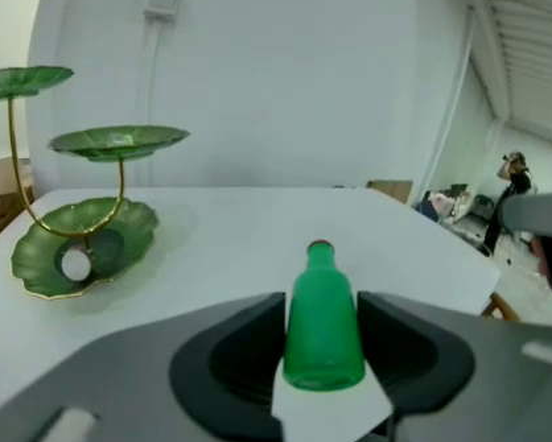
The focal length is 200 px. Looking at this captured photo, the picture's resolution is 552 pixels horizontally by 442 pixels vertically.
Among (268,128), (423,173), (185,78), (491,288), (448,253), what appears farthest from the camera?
(423,173)

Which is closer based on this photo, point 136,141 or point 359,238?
point 136,141

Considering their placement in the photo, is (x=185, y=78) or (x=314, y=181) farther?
(x=314, y=181)

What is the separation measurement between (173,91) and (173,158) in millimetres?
199

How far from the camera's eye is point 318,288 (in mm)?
102

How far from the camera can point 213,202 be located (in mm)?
509

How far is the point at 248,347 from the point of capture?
0.231 feet

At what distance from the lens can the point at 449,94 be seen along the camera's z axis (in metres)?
1.037

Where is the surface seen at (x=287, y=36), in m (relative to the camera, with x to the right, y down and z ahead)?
(0.010, -0.600, 0.493)

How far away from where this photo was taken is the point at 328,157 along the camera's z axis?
0.835 metres

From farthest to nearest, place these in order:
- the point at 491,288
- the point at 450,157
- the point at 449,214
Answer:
1. the point at 449,214
2. the point at 450,157
3. the point at 491,288

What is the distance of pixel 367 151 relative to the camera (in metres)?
0.923

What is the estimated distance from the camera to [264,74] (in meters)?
0.547

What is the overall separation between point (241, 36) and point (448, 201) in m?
3.240

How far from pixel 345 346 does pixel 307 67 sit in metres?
0.784

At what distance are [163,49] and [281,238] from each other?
591 millimetres

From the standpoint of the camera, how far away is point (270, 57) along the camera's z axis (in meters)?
0.519

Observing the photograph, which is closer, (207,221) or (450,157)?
(207,221)

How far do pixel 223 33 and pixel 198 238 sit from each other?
1.859 feet

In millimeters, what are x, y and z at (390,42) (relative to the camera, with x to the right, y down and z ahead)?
(510, -847, 618)

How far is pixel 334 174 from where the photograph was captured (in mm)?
908

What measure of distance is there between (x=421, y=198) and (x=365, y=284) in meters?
1.692

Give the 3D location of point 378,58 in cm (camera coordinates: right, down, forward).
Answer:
(44.2, -74.3, 65.0)
